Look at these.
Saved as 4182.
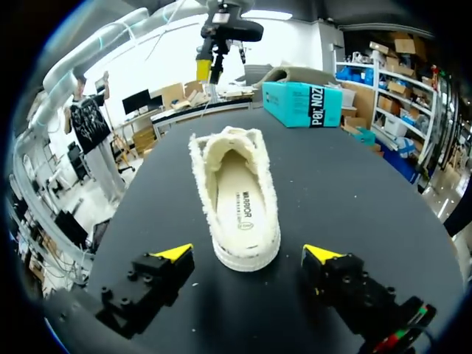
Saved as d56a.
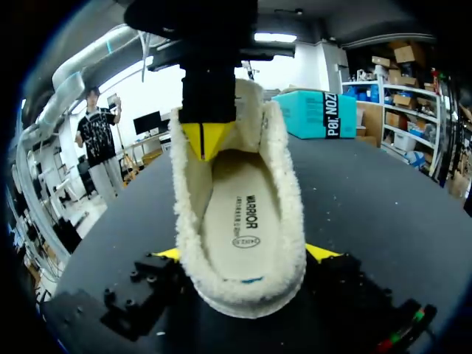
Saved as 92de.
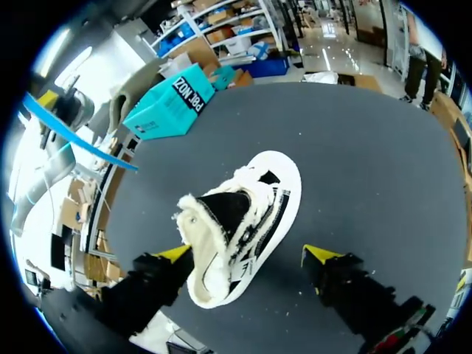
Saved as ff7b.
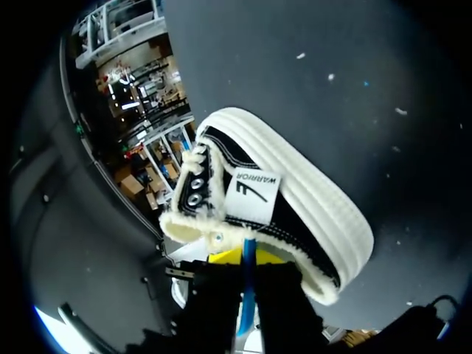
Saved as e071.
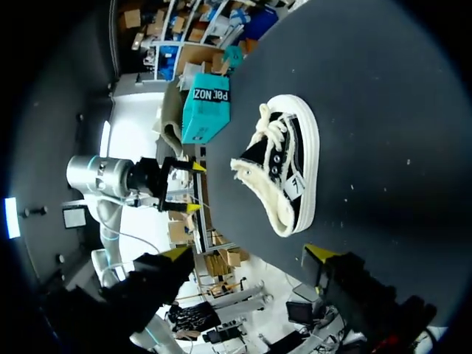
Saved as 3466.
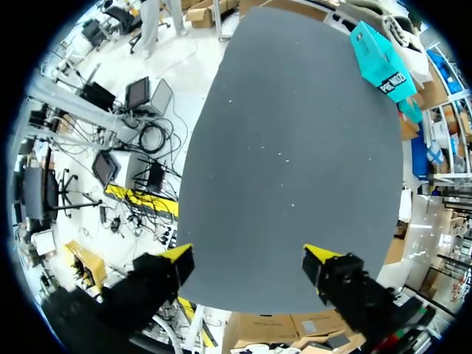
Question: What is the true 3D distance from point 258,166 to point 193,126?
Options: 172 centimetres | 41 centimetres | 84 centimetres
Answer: 84 centimetres

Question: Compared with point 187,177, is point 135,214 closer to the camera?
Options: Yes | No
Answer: No

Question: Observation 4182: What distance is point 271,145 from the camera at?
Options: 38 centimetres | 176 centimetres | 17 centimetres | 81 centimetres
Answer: 38 centimetres

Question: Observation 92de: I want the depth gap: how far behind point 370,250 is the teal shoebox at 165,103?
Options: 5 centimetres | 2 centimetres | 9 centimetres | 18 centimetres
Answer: 18 centimetres

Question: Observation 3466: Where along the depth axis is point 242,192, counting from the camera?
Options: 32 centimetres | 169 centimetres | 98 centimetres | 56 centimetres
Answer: 32 centimetres

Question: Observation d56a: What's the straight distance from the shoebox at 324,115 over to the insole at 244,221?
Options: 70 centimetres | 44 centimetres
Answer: 44 centimetres

